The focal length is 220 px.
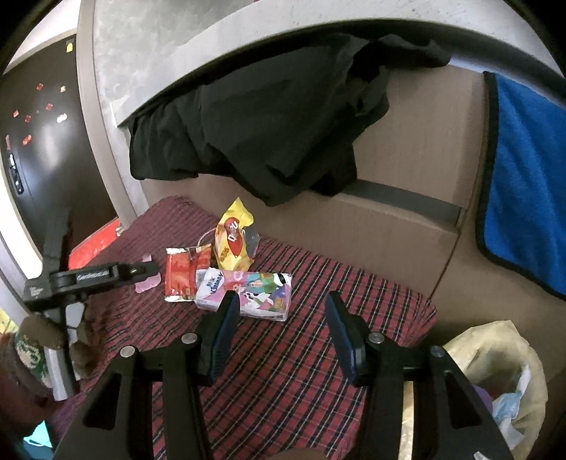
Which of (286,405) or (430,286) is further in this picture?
(430,286)

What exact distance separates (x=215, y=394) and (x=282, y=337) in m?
0.091

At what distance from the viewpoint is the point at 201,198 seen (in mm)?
426

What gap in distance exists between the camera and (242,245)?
26.6cm

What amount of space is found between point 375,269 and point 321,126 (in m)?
0.181

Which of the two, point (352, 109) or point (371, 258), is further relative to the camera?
point (371, 258)

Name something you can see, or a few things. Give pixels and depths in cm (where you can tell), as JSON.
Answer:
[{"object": "tissue pack", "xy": [255, 293], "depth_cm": 22.7}, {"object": "red wrapper", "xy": [180, 279], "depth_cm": 26.5}, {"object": "blue cloth", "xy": [524, 176]}, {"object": "black garment", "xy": [265, 141], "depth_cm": 19.5}, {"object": "pale plastic bag", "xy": [495, 371]}]

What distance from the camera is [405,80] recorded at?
117 millimetres

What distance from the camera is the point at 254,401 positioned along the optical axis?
6.14 inches

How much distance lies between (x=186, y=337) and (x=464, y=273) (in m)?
0.251

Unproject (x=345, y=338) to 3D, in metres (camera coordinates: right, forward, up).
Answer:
(0.025, 0.079, -0.040)

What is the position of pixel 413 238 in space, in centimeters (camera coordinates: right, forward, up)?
(13.6, 19.6, 0.1)

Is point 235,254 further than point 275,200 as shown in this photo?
Yes

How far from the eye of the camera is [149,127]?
36.4cm

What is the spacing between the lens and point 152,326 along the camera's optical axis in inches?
8.95

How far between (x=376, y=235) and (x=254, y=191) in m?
0.145

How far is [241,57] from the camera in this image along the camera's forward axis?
18.0 centimetres

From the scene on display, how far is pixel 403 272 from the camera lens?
0.224 metres
